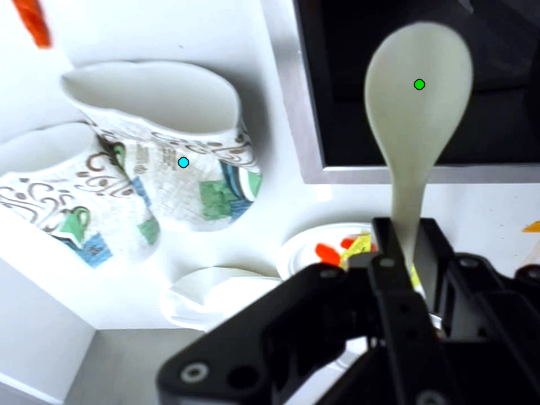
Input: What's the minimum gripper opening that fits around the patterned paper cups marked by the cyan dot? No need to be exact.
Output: Around 0.12 m, I'd say.
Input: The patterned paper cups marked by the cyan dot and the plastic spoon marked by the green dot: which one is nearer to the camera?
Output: The plastic spoon, it seems.
